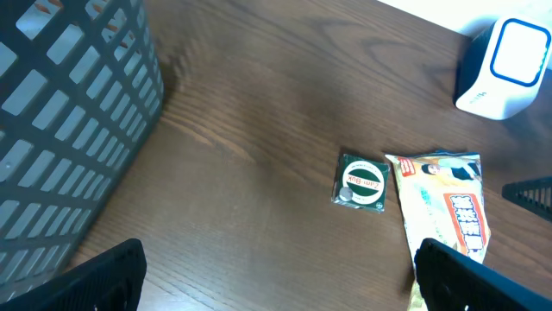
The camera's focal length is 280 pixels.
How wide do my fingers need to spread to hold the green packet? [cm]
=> 6.5 cm.
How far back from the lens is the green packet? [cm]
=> 35.8 cm.
